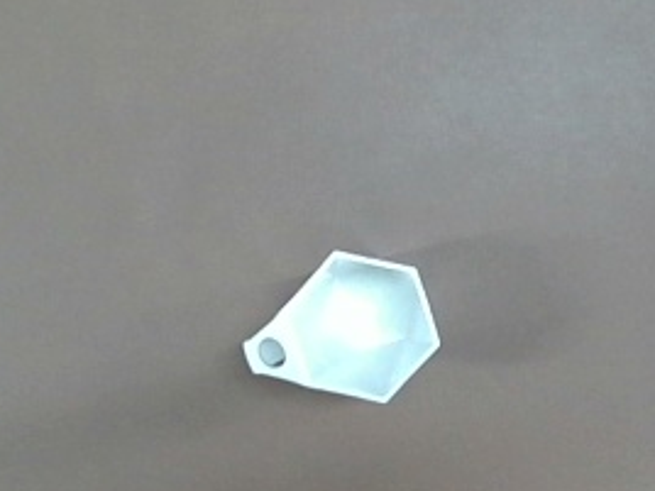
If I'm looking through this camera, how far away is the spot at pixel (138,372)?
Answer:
0.644 meters.
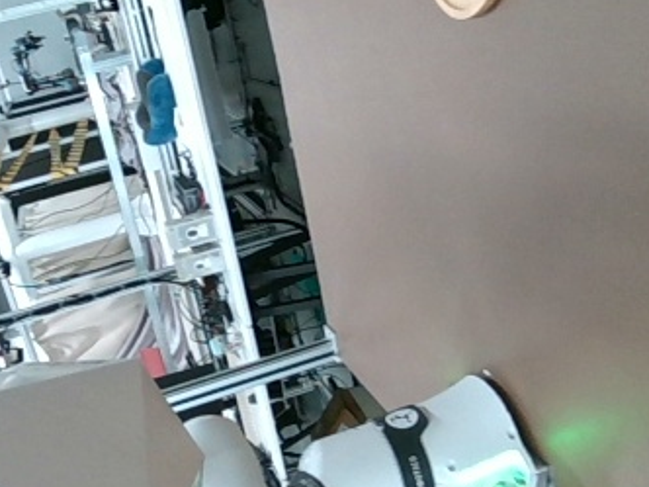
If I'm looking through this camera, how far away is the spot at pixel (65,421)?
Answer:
0.151 meters.
